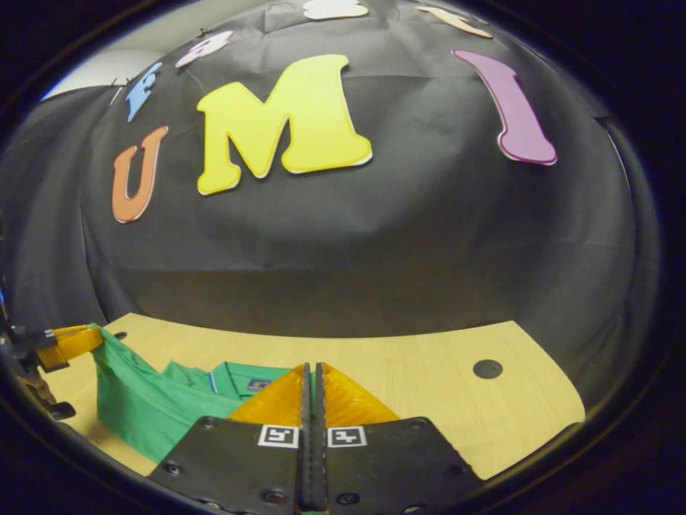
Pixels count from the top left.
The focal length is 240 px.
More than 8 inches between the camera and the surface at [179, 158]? yes
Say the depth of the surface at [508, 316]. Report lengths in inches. ~15.7 inches
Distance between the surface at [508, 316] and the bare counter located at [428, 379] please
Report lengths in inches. ~10.6 inches
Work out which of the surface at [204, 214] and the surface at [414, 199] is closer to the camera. the surface at [414, 199]
